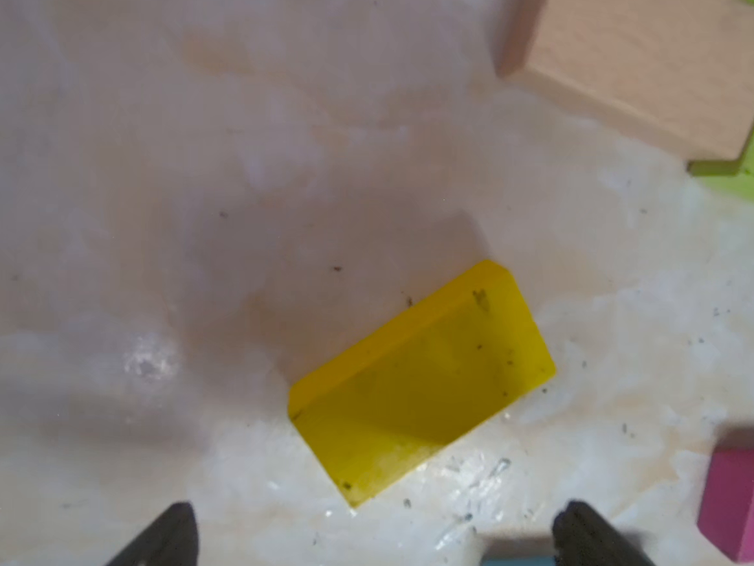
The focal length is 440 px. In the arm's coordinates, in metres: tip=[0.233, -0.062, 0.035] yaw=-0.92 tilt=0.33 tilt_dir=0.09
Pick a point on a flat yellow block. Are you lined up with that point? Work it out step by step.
Flat yellow block: at (419, 381)
Where the gripper would land: (367, 490)
Error right in the picture ≈ 0.012 m
Error up in the picture ≈ 0.027 m
Picture right, in the arm's axes = (cos(yaw), sin(yaw)) = (cos(-0.92), sin(-0.92)) = (0.606, -0.796)
Picture up, in the arm's axes = (-sin(yaw), cos(yaw)) = (0.796, 0.606)
Move = error right × picture right + error up × picture up = 0.012 × (0.606, -0.796) + 0.027 × (0.796, 0.606) = (0.029, 0.007) m
Goal = tip + move = (0.233, -0.062) + (0.029, 0.007) = (0.262, -0.055) m
Distance to move = √(0.029² + 0.007²) = 0.030 m
Lined up (within 0.02 m)? 0.030 ≥ 0.02, so no
